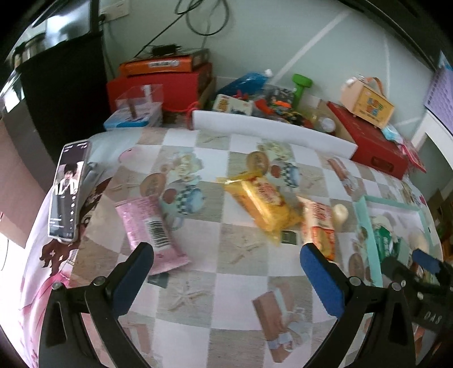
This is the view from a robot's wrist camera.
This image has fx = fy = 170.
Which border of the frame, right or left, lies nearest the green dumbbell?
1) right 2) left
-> 1
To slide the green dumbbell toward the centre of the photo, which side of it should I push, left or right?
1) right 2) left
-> 1
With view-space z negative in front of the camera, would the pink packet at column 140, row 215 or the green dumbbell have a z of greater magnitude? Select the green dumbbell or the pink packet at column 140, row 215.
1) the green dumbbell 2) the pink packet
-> 1
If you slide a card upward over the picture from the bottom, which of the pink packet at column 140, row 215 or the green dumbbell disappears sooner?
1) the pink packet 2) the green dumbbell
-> 1
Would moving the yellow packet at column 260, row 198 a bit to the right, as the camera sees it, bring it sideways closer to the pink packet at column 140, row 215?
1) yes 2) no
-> 2
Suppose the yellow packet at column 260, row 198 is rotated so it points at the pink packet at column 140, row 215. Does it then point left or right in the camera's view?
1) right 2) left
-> 2
